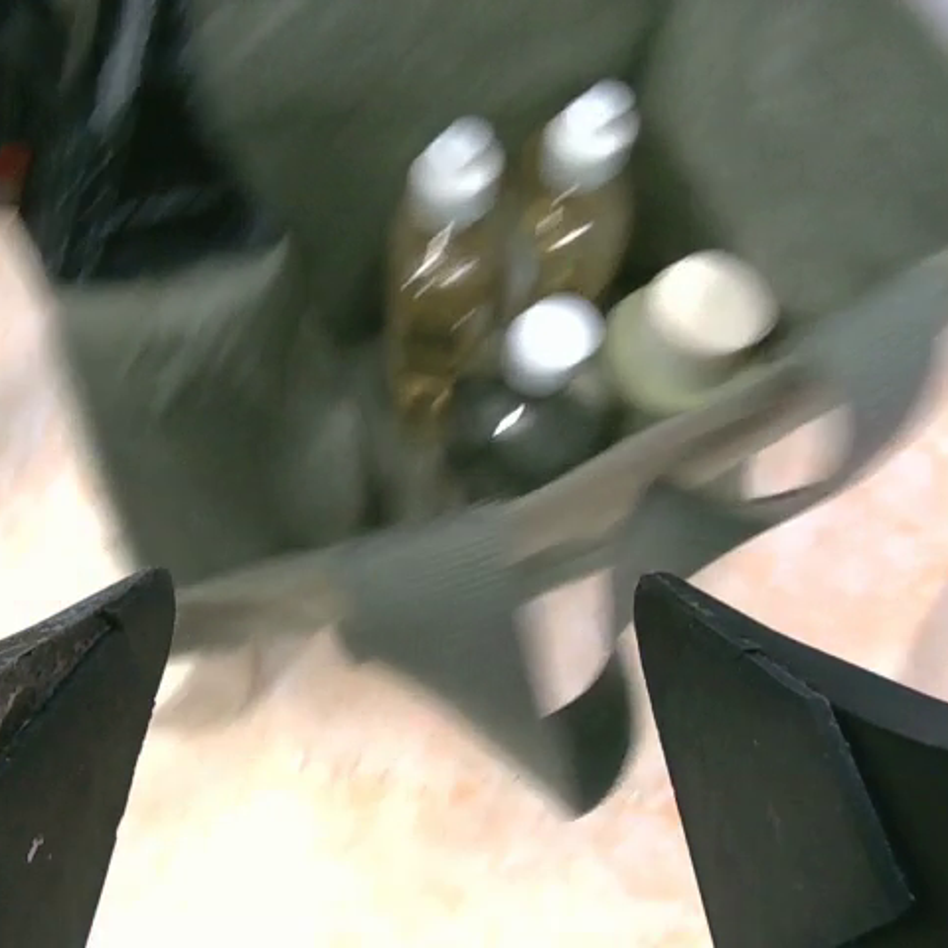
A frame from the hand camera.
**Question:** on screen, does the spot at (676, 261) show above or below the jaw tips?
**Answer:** above

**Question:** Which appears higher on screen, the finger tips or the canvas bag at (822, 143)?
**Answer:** the canvas bag at (822, 143)

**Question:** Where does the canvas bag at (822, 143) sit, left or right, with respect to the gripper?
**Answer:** right

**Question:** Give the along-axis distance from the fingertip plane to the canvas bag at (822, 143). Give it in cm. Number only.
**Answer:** 16.4

